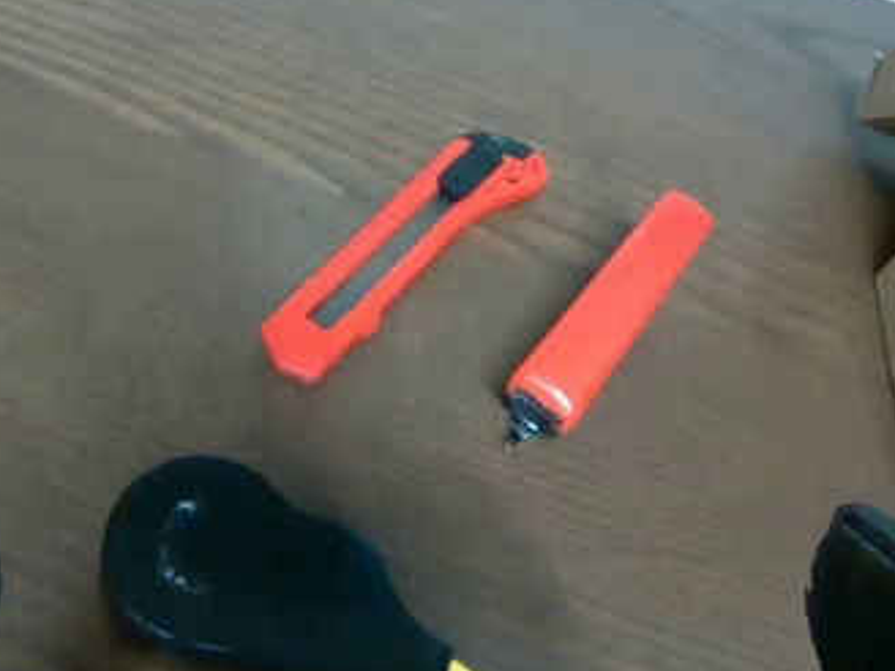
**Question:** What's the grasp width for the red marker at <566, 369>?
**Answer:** About 2.1 cm

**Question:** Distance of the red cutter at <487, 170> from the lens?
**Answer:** About 32.6 cm

